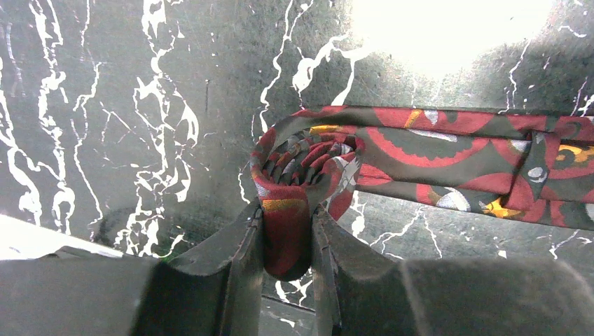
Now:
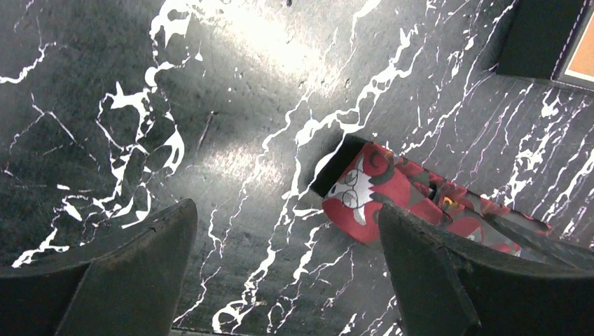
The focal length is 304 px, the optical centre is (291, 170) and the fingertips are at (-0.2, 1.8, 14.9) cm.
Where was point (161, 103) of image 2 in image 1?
[168, 84]
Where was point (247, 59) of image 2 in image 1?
[217, 20]
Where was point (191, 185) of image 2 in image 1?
[213, 153]
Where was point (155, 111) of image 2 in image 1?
[167, 93]
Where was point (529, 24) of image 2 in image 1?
out of view
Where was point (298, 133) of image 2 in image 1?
[294, 77]
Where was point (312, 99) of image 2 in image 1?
[296, 35]
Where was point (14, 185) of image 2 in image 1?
[112, 167]
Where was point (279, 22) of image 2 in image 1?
out of view
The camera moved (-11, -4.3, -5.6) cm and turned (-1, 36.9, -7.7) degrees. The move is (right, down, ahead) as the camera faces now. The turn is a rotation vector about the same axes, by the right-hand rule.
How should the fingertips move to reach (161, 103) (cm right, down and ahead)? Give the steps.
Match in image 1: (168, 84)
Lens distortion: small
Corrected for the turn = (168, 84) rotated by (1, -36.9, 7.7) degrees = (-183, -38)
Parallax in x = -183 - 161 = -344 px
Pixels from centre = -183 - 291 = -474 px
Depth = (focal length * move right - pixels from centre * move ahead) / parallax = (304 * (-11) - (-474) * (-5.6)) / (-344) = (-3344 - 2654.4) / (-344) = -5998.4 / (-344) = 17.4 cm
Right of the camera = (x - centre x) * depth / focal length = (161 - 291) * 17.4 / 304 = -7.4 cm
Down from the camera = (y - centre y) * depth / focal length = (103 - 170) * 17.4 / 304 = -3.8 cm
Offset = (right, down, depth) - fingertips = (-7.4, -3.8, 17.4) - (-0.2, 1.8, 14.9) = (-7.2, -5.6, 2.5) cm
Between the fingers? no
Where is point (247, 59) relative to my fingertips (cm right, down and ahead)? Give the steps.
Match in image 1: (217, 20)
Lens distortion: small
Corrected for the turn = (217, 20) rotated by (1, -36.9, 7.7) degrees = (-40, -93)
Parallax in x = -40 - 247 = -287 px
Pixels from centre = -40 - 291 = -331 px
Depth = (focal length * move right - pixels from centre * move ahead) / parallax = (304 * (-11) - (-331) * (-5.6)) / (-287) = (-3344 - 1853.6) / (-287) = -5197.6 / (-287) = 18.1 cm
Right of the camera = (x - centre x) * depth / focal length = (247 - 291) * 18.1 / 304 = -2.6 cm
Down from the camera = (y - centre y) * depth / focal length = (59 - 170) * 18.1 / 304 = -6.6 cm
Offset = (right, down, depth) - fingertips = (-2.6, -6.6, 18.1) - (-0.2, 1.8, 14.9) = (-2.4, -8.4, 3.2) cm
Between the fingers? no
